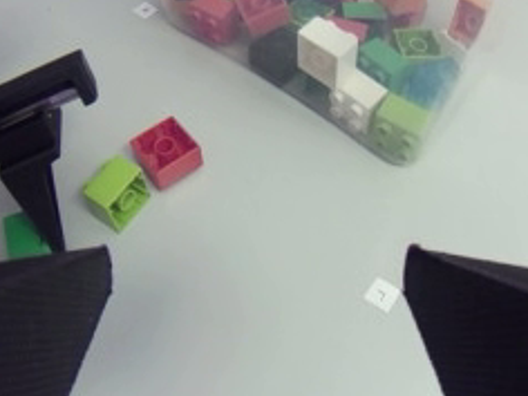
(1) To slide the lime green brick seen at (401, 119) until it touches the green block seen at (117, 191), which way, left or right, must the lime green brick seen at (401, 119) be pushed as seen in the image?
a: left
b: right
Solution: a
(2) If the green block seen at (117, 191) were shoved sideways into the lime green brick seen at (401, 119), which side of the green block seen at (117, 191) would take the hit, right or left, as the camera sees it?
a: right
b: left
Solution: a
